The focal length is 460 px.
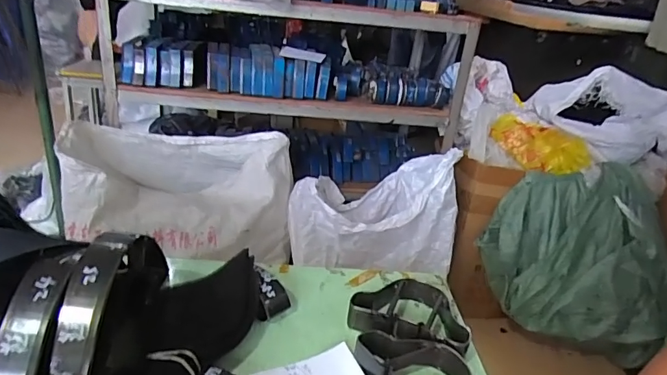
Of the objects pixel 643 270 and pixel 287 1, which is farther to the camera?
pixel 643 270

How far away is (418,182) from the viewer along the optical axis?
1.372m

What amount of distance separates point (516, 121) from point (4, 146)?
227.0cm

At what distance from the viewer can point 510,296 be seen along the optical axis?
1.358 meters

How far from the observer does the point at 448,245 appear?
4.430 feet

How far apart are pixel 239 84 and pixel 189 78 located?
138mm

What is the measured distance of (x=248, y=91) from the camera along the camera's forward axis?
130.6cm

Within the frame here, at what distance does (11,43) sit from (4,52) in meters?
0.030

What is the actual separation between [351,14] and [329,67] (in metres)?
0.193

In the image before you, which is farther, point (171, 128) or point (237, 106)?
point (171, 128)

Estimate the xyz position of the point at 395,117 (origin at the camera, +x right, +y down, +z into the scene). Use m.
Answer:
(0.192, -0.219, 1.414)

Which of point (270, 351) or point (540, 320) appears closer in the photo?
point (270, 351)

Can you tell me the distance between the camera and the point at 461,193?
1.491m

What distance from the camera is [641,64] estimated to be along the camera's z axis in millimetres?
1681

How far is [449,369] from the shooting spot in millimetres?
439

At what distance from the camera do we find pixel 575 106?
1424 millimetres

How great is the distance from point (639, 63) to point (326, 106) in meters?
1.224

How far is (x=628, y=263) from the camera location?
1.272m

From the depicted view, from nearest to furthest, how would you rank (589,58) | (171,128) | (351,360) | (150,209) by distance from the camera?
(351,360) → (150,209) → (171,128) → (589,58)

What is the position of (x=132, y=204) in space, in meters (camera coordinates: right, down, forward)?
(-0.481, 0.041, 1.091)

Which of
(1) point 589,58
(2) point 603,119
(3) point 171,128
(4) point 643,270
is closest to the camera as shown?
(4) point 643,270

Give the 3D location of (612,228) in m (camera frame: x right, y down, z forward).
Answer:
(0.812, 0.118, 1.327)

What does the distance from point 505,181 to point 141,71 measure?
110.6cm
